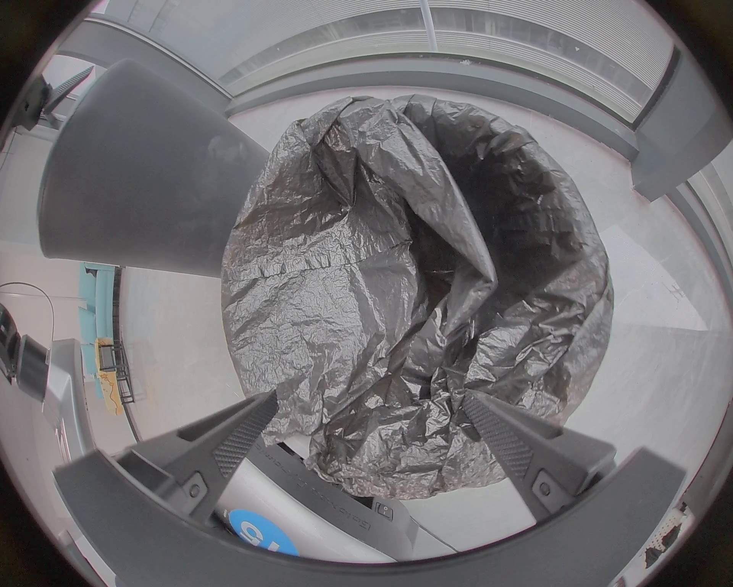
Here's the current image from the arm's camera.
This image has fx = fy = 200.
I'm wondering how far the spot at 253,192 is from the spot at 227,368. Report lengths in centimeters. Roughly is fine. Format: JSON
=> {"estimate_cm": 58}
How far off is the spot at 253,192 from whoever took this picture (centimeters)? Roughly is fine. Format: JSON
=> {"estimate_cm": 12}
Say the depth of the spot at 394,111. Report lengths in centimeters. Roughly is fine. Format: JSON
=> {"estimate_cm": 8}
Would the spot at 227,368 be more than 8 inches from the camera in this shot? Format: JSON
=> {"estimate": true}
